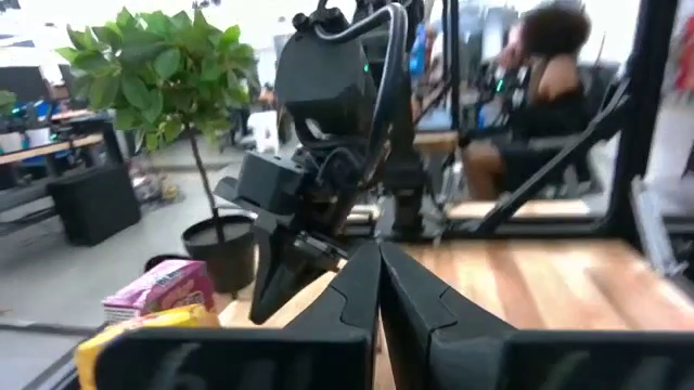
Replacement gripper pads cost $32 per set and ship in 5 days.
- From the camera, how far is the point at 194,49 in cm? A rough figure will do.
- 41 cm
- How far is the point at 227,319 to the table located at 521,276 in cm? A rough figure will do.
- 43 cm
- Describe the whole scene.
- A black gripper reaches over a light tabletop, with another black robot arm in front of it and a pink box and a yellow package at the lower left. Behind them are a leafy potted plant, a person seated on the right, and a bright, cluttered workspace. Much of the view is blurry.
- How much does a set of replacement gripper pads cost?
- A set of replacement gripper pads costs $32.
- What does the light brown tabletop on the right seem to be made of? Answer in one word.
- Wood
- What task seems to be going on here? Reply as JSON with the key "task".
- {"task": "operating or testing robot arms at a workbench"}
